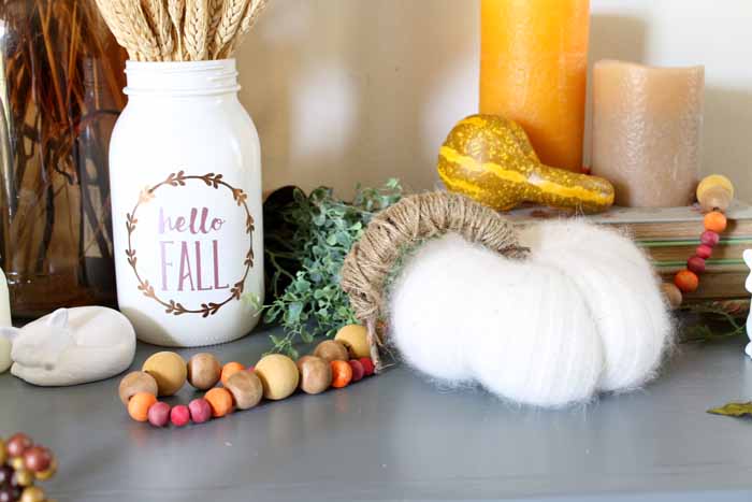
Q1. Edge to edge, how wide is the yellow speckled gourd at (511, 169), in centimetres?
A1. About 5.4 cm.

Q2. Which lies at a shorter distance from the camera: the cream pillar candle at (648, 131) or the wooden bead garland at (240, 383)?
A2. The wooden bead garland.

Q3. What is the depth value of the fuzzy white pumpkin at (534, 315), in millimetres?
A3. About 787 mm.

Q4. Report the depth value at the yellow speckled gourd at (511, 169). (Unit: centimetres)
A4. About 94.4 cm.

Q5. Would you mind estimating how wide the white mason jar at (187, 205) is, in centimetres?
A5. About 9.2 cm.

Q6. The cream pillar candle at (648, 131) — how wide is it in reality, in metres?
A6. About 0.074 m.

